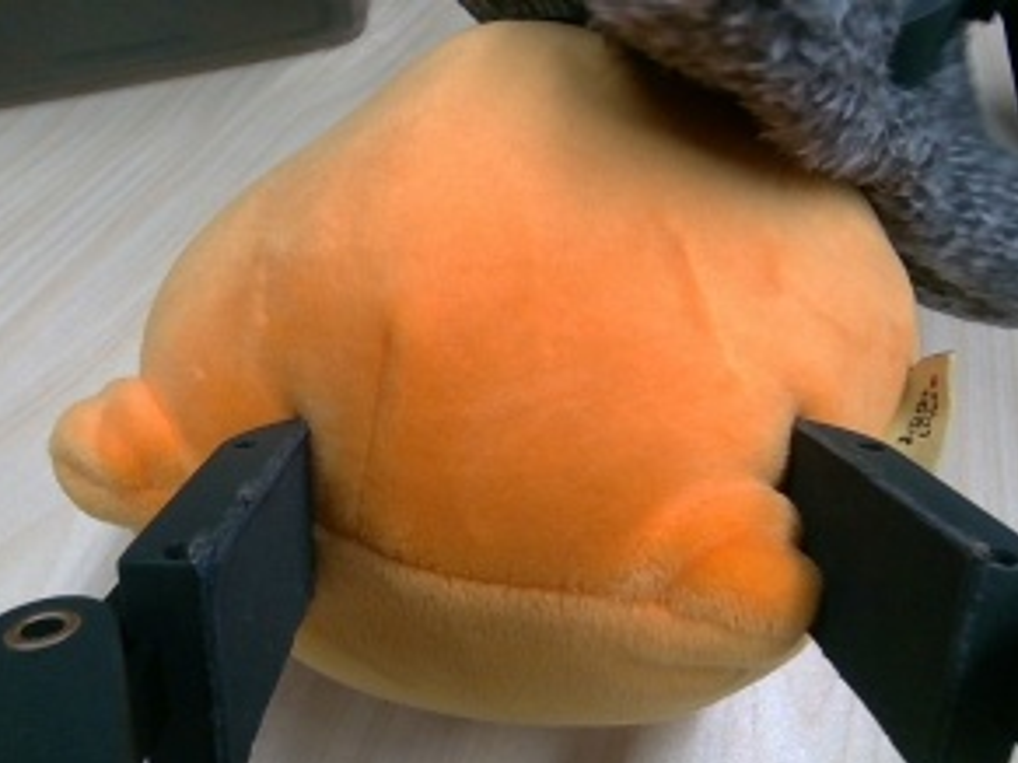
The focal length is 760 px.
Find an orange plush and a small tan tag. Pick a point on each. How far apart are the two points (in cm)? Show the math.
Orange plush: at (547, 295), depth ≈ 8.0 cm
Small tan tag: at (925, 411), depth ≈ 9.7 cm
Difference across the image ≈ 5.2 cm
Depth difference = 9.7 − 8.0 = 1.7 cm
Distance = √(difference across the image² + depth difference²) = √(5.2² + 1.7²) = 5.5 cm
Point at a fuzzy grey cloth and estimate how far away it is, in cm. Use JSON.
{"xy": [1005, 236], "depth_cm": 12.0}
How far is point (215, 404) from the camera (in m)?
0.092
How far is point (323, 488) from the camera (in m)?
0.088
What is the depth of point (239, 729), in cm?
6.9
